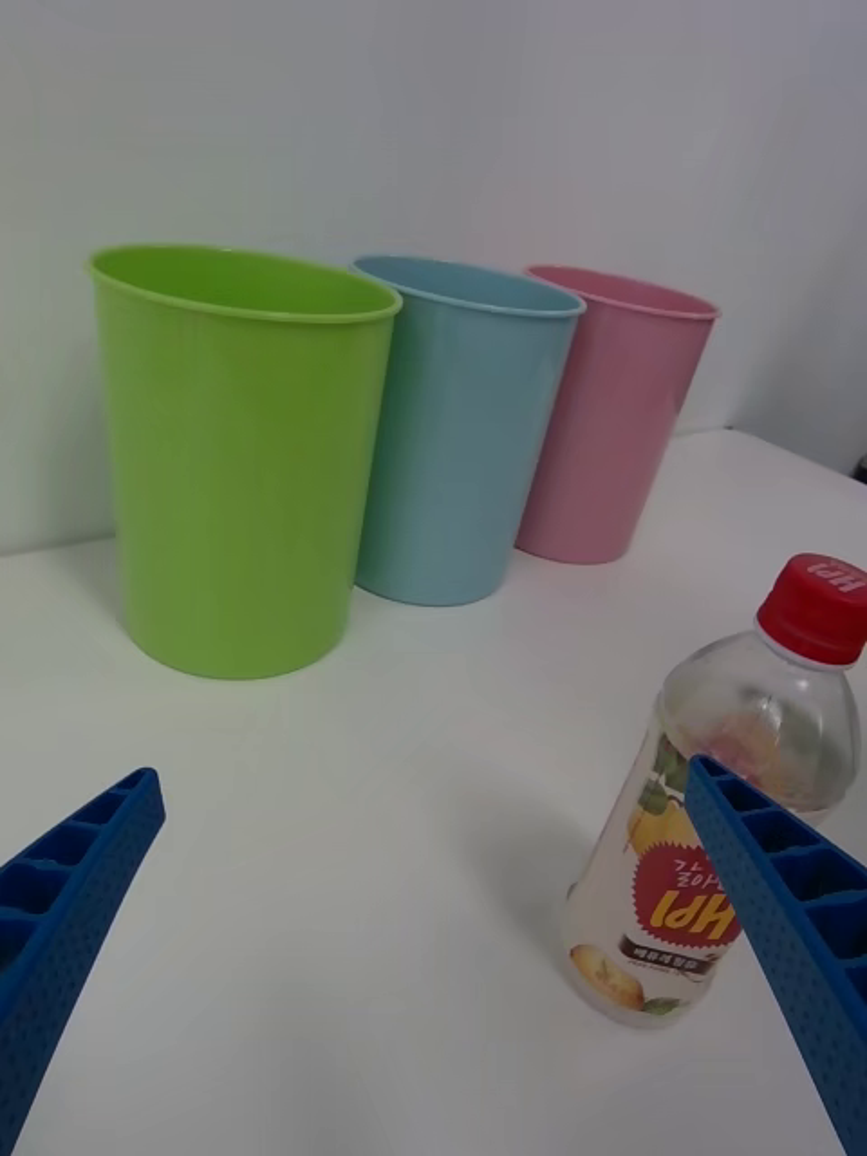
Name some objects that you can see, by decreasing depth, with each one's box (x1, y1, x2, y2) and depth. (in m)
1. pink trash bin: [517, 266, 719, 564], 0.534 m
2. blue trash bin: [354, 255, 585, 605], 0.436 m
3. green trash bin: [90, 246, 401, 679], 0.341 m
4. plastic bottle: [564, 555, 867, 1028], 0.265 m

